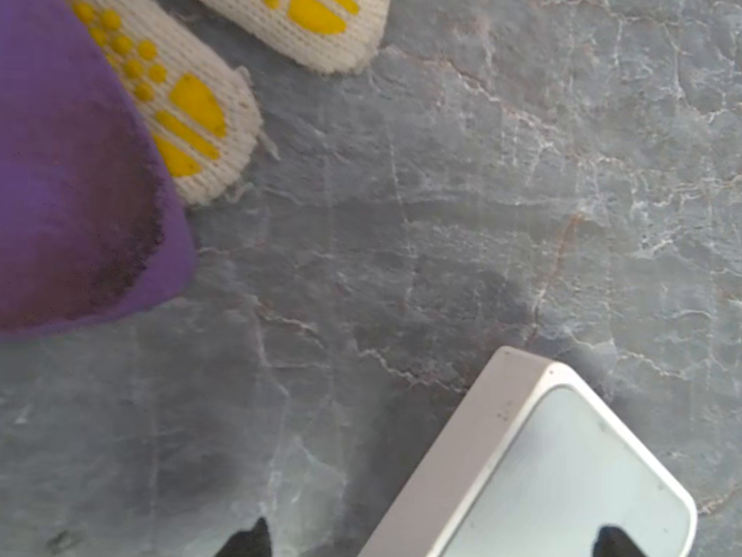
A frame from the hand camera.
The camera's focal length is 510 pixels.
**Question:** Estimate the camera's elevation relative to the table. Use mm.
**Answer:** 115 millimetres

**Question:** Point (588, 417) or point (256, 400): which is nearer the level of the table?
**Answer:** point (256, 400)

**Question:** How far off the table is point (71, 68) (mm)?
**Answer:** 15 millimetres

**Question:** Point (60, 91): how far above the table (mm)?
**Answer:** 16 millimetres

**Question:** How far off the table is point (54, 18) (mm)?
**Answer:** 16 millimetres

